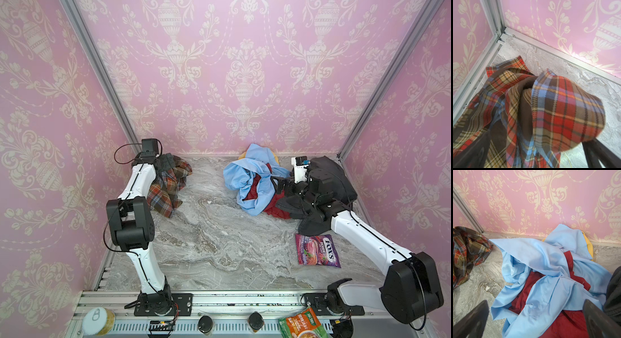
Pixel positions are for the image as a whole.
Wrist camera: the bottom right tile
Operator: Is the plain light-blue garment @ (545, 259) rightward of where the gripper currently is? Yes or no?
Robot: Yes
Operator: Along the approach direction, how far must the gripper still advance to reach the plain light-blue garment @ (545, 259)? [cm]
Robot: About 18.2 centimetres
